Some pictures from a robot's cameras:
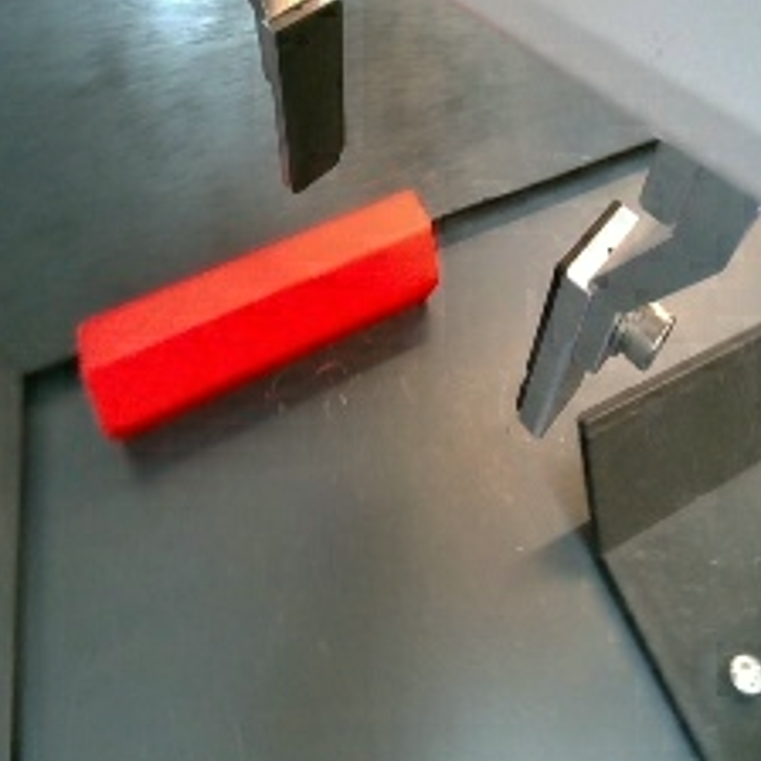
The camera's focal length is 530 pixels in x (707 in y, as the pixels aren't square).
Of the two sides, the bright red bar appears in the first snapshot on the left.
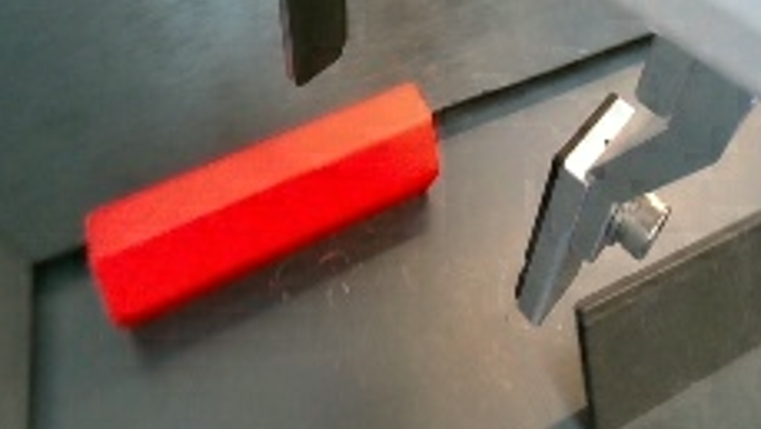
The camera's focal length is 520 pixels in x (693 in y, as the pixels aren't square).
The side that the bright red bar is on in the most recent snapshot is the left.
